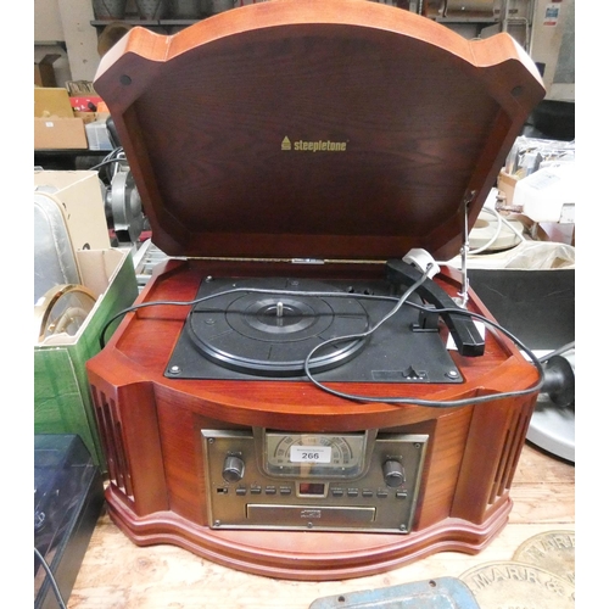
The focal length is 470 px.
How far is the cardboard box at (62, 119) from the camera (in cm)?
207.4
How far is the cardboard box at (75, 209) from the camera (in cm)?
109.0
